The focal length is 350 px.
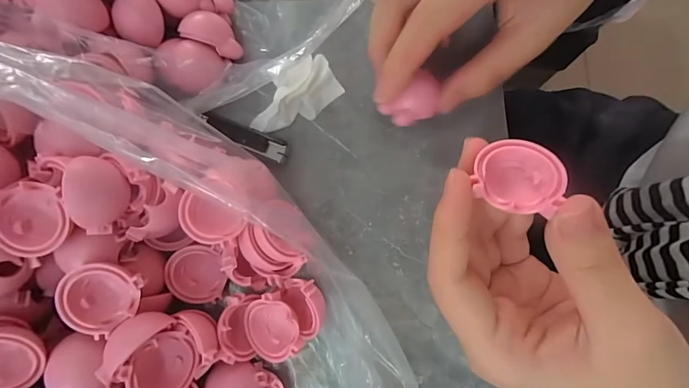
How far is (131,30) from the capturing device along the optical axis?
186 mm

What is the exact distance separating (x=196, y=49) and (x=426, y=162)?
14.0cm

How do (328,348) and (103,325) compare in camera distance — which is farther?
(328,348)

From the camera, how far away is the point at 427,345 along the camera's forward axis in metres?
0.185

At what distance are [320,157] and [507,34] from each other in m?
0.112

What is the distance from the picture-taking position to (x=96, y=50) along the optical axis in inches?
6.78

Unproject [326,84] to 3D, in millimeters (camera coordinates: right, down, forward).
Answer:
(-10, -61, 196)

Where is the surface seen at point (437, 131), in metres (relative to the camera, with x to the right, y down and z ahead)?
(0.054, -0.036, 0.206)

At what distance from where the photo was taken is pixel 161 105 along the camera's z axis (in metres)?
0.162

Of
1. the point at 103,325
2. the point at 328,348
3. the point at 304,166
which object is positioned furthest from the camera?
the point at 304,166

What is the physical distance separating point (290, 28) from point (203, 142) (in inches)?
3.70

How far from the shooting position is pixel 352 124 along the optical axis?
205 mm

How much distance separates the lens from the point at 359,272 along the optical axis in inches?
7.53

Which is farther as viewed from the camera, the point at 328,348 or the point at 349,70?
the point at 349,70

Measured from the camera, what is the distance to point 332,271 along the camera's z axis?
0.626 ft

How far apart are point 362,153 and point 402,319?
0.093 metres

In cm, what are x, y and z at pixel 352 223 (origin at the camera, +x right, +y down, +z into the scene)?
(0.4, 1.6, 19.5)

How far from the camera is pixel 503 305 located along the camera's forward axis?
14.1 cm

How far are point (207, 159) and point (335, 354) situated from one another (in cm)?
11.6

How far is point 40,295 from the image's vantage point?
0.163 m

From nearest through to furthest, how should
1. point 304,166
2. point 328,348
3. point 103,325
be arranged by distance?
point 103,325 → point 328,348 → point 304,166

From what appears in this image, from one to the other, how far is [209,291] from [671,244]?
26.2 cm
